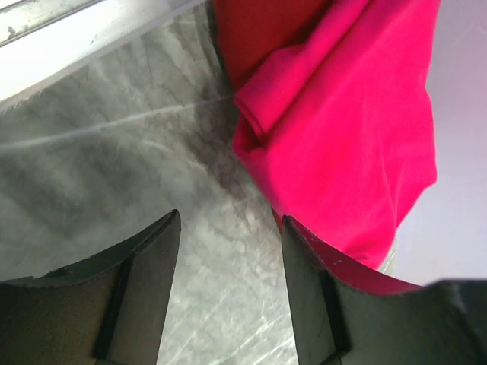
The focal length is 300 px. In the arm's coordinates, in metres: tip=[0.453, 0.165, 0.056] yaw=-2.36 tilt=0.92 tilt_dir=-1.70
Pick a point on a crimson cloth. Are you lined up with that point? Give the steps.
Crimson cloth: pixel (333, 141)
Going straight down, the gripper lands at: (183, 196)
Error right in the picture: about 0.076 m
Error up in the picture: about 0.029 m
Picture right, in the arm's axes = (cos(yaw), sin(yaw)) = (cos(-2.36), sin(-2.36)) = (-0.710, -0.704)
Picture up, in the arm's axes = (-sin(yaw), cos(yaw)) = (0.704, -0.710)
Move = error right * picture right + error up * picture up = 0.076 * (-0.710, -0.704) + 0.029 * (0.704, -0.710) = (-0.034, -0.074) m
Target = tip + move = (0.453, 0.165) + (-0.034, -0.074) = (0.419, 0.091) m
Distance to move = sqrt((-0.034)^2 + (-0.074)^2) = 0.081 m
Lined up (within 0.02 m)? 0.081 >= 0.02, so no
